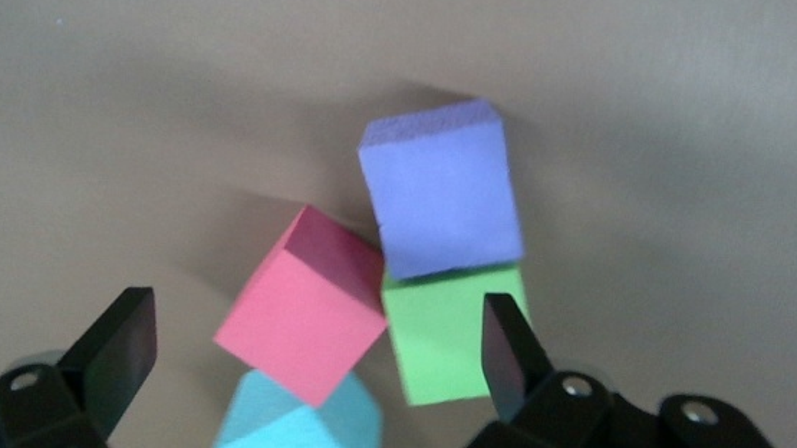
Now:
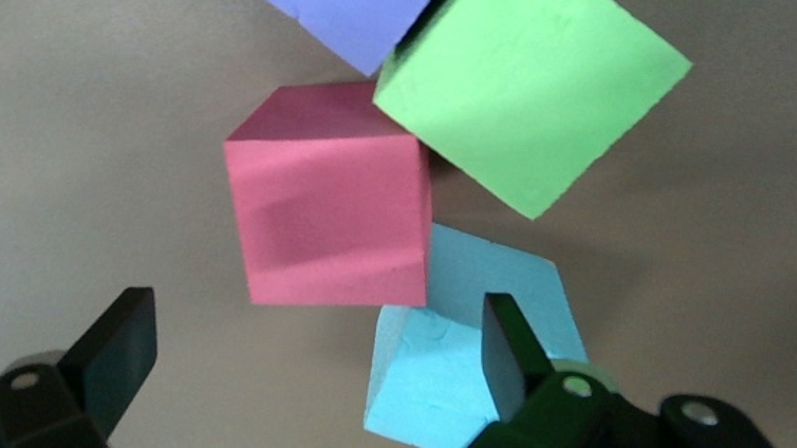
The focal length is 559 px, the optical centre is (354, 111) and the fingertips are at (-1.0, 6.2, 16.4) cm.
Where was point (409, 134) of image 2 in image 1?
[385, 320]
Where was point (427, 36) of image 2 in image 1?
[434, 286]
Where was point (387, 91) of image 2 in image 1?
[393, 292]
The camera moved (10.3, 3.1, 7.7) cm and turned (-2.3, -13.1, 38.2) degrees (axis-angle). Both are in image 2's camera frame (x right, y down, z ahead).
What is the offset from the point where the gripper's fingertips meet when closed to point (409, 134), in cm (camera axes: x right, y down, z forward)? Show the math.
Same point in image 1: (385, 320)
Lens distortion: small
Without the rotation = (385, 320) rotated by (2.3, 13.1, -38.2) degrees = (631, 200)
Parallax in x = 631 - 409 = 222 px
Pixels from centre = 631 - 354 = 277 px
Depth = (focal length * move right - pixels from centre * move ahead) / parallax = (559 * 10.3 - 277 * 7.7) / 222 = (5757.7 - 2132.9) / 222 = 3624.8 / 222 = 16.3 cm
Right of the camera = (x - centre x) * depth / focal length = (409 - 354) * 16.3 / 559 = 1.6 cm
Down from the camera = (y - centre y) * depth / focal length = (134 - 111) * 16.3 / 559 = 0.7 cm
From the fingertips = (right, down, depth) - fingertips = (1.6, 0.7, 16.3) - (-1.0, 6.2, 16.4) = (2.6, -5.5, -0.1) cm
Would the fingertips close on that exact spot? no
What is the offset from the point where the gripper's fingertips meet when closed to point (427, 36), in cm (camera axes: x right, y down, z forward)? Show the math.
Same point in image 1: (434, 286)
Lens distortion: small
Without the rotation = (434, 286) rotated by (2.3, 13.1, -38.2) degrees = (654, 140)
Parallax in x = 654 - 427 = 227 px
Pixels from centre = 654 - 354 = 300 px
Depth = (focal length * move right - pixels from centre * move ahead) / parallax = (559 * 10.3 - 300 * 7.7) / 227 = (5757.7 - 2310) / 227 = 3447.7 / 227 = 15.2 cm
Right of the camera = (x - centre x) * depth / focal length = (427 - 354) * 15.2 / 559 = 2.0 cm
Down from the camera = (y - centre y) * depth / focal length = (36 - 111) * 15.2 / 559 = -2.0 cm
From the fingertips = (right, down, depth) - fingertips = (2.0, -2.0, 15.2) - (-1.0, 6.2, 16.4) = (3.0, -8.2, -1.2) cm
Would the fingertips close on that exact spot? no
